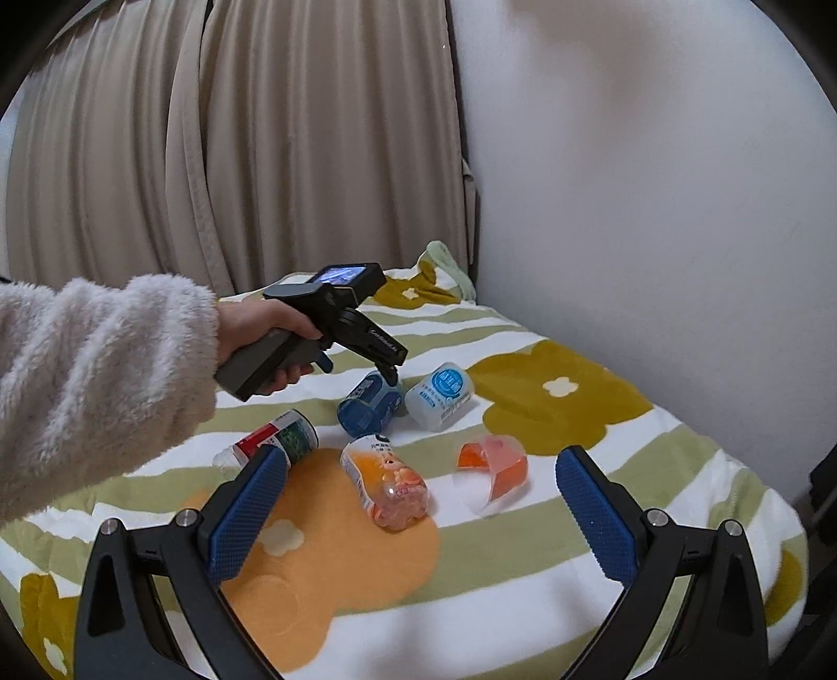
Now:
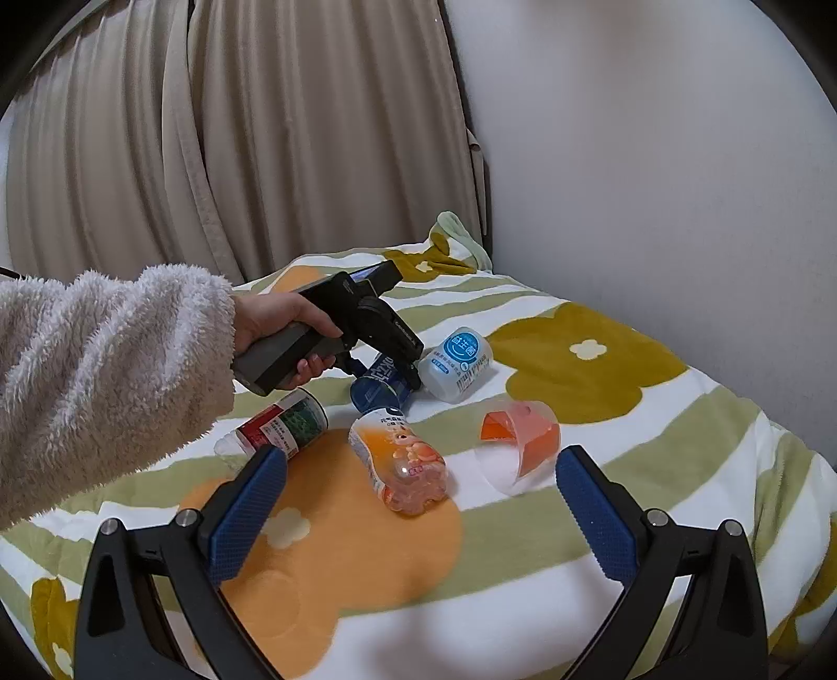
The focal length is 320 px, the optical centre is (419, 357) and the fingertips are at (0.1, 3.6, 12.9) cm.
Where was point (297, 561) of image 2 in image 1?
[293, 568]
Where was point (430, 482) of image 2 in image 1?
[414, 502]
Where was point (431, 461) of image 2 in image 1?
[416, 485]
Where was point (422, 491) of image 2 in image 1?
[406, 510]
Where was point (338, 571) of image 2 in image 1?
[330, 577]
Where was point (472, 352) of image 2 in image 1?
[457, 388]
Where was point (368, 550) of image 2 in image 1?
[357, 559]
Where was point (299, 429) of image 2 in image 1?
[292, 447]
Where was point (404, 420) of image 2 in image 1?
[390, 446]
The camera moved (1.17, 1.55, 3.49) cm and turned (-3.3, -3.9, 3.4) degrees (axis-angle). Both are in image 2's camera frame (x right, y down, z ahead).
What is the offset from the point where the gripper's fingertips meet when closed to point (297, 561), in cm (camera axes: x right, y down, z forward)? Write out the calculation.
Match in image 1: (293, 568)
Lens distortion: noticeable, but triangulation still works here
With the camera's turn undone = (293, 568) rotated by (3.3, 3.9, -3.4) degrees = (333, 544)
Disparity in x = 333 - 297 = 36 px
Pixels from centre = 333 - 419 = -86 px
Depth = (focal length · move right - pixels from centre · move ahead) / disparity = (320 · 1.17 - (-86) · 3.49) / 36 = (374.4 - (-300.14)) / 36 = 674.54 / 36 = 18.7 cm
Right of the camera ≈ -8.9 cm
Down from the camera ≈ 15.0 cm
Offset = (right, down, depth) - fingertips = (-8.9, 15.0, 18.7) - (0.1, 3.6, 12.9) = (-9.0, 11.4, 5.8) cm
Would closing now pinch that exact spot? no
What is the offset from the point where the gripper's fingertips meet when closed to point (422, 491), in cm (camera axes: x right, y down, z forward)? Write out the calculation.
Match in image 1: (406, 510)
Lens distortion: small
With the camera's turn undone = (406, 510) rotated by (3.3, 3.9, -3.4) degrees = (436, 488)
Disparity in x = 436 - 422 = 14 px
Pixels from centre = 436 - 419 = 17 px
Depth = (focal length · move right - pixels from centre · move ahead) / disparity = (320 · 1.17 - 17 · 3.49) / 14 = (374.4 - 59.33) / 14 = 315.07 / 14 = 22.5 cm
Right of the camera ≈ 0.3 cm
Down from the camera ≈ 10.0 cm
Offset = (right, down, depth) - fingertips = (0.3, 10.0, 22.5) - (0.1, 3.6, 12.9) = (0.2, 6.4, 9.6) cm
Would closing now pinch that exact spot? no
